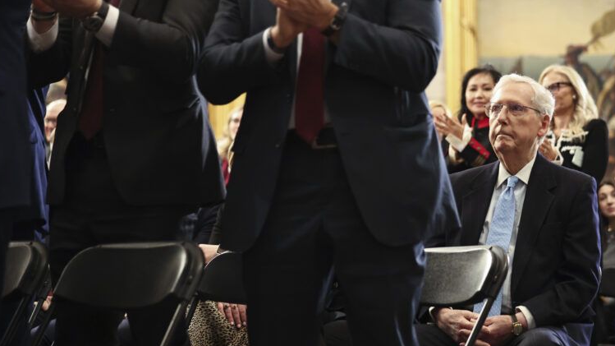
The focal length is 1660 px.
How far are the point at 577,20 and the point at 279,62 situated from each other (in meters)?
18.0

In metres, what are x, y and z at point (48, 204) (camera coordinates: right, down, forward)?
(-0.80, 0.10, 5.16)

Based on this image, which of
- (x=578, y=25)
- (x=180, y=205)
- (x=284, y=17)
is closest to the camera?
(x=284, y=17)

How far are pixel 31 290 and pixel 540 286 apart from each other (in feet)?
6.99

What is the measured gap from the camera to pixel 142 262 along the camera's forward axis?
455cm

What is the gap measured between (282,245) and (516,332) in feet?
6.31

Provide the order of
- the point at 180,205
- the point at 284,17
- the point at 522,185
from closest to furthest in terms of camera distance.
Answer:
the point at 284,17 → the point at 180,205 → the point at 522,185

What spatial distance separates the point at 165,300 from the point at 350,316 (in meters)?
0.49

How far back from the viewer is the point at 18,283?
4991 millimetres

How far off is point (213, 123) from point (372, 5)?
15198 millimetres

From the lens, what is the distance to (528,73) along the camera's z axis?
2190cm

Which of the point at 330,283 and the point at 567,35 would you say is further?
the point at 567,35

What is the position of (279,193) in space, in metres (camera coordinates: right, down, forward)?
(-0.07, 0.05, 4.42)

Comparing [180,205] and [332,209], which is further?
[180,205]

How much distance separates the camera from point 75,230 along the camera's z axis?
511cm

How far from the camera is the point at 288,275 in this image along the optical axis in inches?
172

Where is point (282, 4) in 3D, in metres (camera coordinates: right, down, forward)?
(-0.06, -0.43, 4.21)

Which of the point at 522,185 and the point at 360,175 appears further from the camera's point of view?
the point at 522,185

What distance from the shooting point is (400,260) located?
14.1 feet

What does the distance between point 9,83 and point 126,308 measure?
31.1 inches

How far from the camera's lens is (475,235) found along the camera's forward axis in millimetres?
6610

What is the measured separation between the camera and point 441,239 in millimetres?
6763

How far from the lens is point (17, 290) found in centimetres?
500
